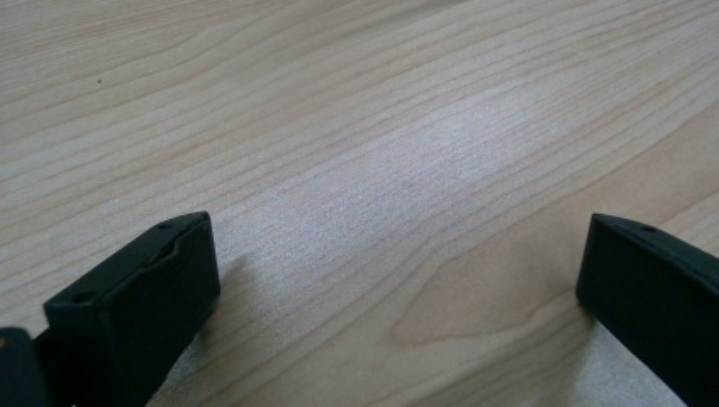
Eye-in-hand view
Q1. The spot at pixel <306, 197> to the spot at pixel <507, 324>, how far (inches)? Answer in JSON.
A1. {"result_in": 2.5}

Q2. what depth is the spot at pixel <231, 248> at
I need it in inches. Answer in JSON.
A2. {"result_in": 4.0}

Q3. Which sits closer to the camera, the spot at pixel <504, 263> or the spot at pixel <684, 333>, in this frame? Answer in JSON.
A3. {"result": "spot at pixel <684, 333>"}

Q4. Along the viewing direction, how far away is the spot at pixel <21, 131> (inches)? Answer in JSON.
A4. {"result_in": 4.7}

